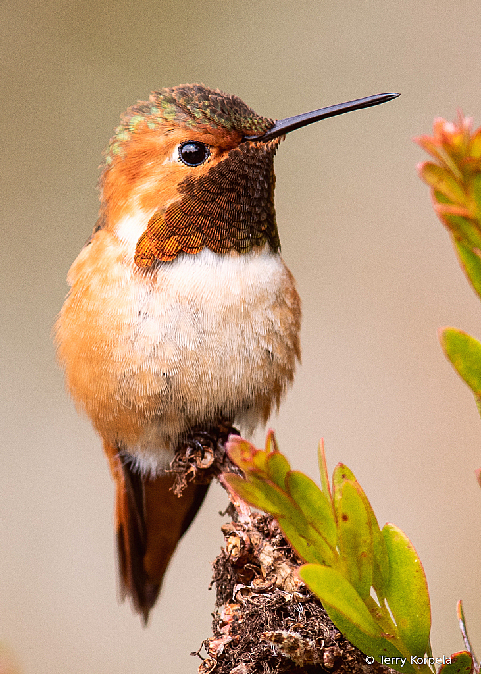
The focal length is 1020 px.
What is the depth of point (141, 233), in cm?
12.1
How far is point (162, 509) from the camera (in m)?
0.143
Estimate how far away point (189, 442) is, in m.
0.124
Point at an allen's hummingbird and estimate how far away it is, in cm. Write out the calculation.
Location: (181, 303)
Endpoints: (137, 610), (214, 92)
Apparent span = √((214 - 137)² + (610 - 92)²) = 524 px
Actual span ≈ 6.2 cm
Depth = focal length × actual span / apparent span = 1020 × 6.2 / 524 = 12.1 cm
